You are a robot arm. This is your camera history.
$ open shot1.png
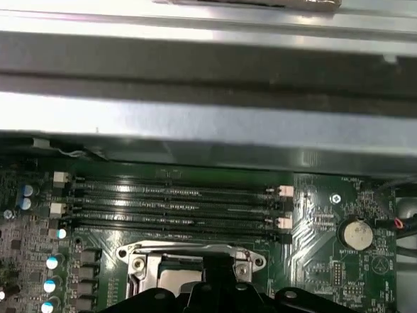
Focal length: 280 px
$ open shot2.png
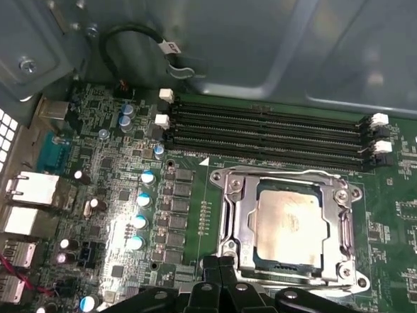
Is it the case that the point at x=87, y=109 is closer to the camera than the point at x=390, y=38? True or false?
False
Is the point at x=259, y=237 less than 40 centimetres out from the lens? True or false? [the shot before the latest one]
True
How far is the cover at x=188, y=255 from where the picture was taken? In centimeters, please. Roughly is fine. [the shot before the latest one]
Looks like 19 centimetres.
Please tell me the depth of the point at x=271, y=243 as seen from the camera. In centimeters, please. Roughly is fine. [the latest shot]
The depth is 17 centimetres.
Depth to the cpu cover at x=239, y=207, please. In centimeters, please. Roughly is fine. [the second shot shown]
The camera is 18 centimetres from the cpu cover at x=239, y=207.
